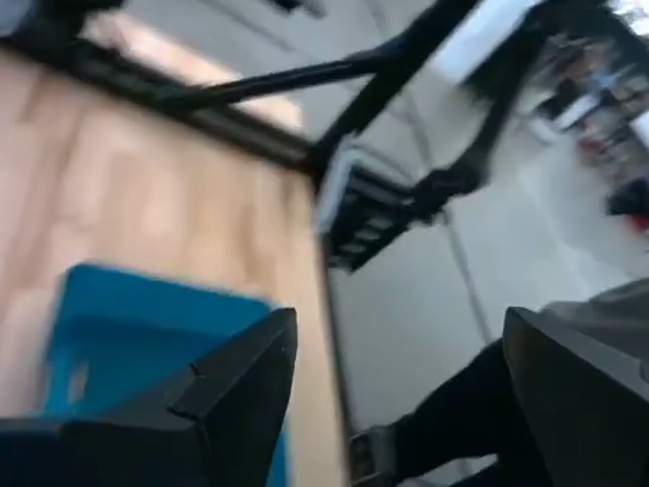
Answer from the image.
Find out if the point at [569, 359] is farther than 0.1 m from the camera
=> no
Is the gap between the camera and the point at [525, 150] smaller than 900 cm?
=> yes
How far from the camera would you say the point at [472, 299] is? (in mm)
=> 2505
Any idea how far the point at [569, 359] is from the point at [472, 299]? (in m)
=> 2.58
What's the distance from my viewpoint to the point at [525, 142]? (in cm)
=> 433
